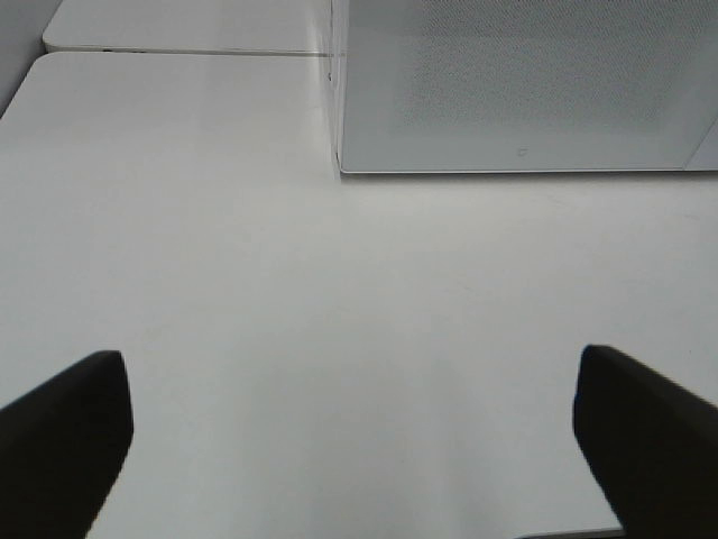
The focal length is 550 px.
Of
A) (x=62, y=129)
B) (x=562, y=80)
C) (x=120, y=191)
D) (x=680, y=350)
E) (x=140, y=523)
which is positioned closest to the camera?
(x=140, y=523)

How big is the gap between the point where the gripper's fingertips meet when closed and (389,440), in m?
0.270

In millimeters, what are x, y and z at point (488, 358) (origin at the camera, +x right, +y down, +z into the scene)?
(99, 85, 416)

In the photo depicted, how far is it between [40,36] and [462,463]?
2.280 ft

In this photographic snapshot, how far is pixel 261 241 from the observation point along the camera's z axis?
19.14 inches

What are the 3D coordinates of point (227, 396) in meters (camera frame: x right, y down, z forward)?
(-0.090, 0.106, 0.387)

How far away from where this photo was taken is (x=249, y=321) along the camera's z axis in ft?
1.409

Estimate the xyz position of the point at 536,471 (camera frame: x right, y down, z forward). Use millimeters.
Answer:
(116, 146, 362)

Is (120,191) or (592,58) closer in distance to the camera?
(592,58)

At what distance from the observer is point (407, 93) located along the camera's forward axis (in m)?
0.466

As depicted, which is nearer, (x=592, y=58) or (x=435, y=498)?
(x=435, y=498)

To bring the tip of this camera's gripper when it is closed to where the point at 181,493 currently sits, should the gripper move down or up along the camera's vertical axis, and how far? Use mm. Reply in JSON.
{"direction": "down", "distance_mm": 121}

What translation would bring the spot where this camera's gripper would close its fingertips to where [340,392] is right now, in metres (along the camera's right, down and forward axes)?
(-0.012, 0.073, 0.272)

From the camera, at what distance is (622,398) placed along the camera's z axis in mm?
103

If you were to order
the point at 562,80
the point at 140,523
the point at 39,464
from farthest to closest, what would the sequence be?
the point at 562,80
the point at 140,523
the point at 39,464

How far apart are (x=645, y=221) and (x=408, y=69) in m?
0.267

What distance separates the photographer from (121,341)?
1.355ft

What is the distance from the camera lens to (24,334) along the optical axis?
414 mm

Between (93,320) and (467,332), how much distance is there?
0.286 m

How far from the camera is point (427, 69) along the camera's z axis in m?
0.449

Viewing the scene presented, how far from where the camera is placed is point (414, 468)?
359 millimetres

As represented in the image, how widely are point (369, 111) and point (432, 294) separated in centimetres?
16.4

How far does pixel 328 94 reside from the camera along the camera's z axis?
2.110 feet

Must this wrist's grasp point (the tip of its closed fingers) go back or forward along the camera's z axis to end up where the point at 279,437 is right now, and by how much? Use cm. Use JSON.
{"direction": "forward", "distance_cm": 24.8}

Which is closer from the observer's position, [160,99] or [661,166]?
[661,166]

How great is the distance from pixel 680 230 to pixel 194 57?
56.8 centimetres

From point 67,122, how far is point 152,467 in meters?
0.397
